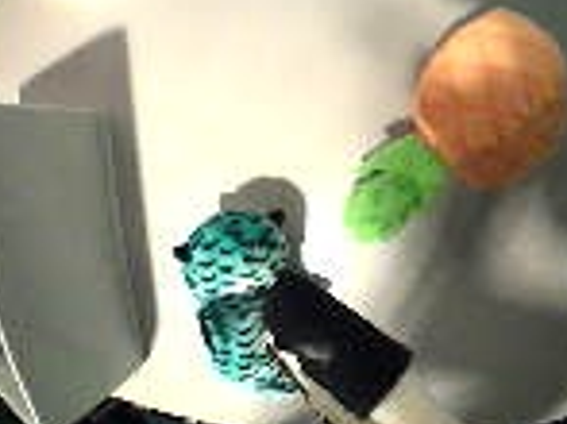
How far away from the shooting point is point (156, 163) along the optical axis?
26.4cm

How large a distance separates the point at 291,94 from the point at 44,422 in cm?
37.0

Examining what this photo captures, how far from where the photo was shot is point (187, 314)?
0.941 ft

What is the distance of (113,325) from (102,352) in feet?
0.11

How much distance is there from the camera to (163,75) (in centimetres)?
24.4

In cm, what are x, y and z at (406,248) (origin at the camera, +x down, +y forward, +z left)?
(2.7, 21.7, -9.4)

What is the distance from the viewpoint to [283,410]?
0.903ft

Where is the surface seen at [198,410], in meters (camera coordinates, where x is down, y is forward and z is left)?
(0.256, 0.313, 0.097)

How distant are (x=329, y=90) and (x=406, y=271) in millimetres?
147

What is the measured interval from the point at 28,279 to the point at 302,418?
30.1 cm

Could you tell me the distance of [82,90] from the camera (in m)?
0.28

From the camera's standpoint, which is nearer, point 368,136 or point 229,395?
point 368,136

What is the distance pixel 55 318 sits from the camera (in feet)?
0.65

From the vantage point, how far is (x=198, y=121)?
24.4 centimetres

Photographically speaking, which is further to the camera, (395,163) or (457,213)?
(457,213)

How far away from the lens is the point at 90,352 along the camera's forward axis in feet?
0.77

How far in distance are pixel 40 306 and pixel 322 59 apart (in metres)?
0.31

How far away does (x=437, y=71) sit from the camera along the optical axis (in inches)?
5.48

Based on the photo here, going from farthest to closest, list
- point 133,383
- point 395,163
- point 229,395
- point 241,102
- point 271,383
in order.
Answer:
1. point 133,383
2. point 229,395
3. point 241,102
4. point 271,383
5. point 395,163

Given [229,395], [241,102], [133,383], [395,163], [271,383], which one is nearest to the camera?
[395,163]

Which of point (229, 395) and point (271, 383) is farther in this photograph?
point (229, 395)

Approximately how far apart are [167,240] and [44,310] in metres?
0.14

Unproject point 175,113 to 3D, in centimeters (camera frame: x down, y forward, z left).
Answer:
(-9.3, 24.8, 9.7)
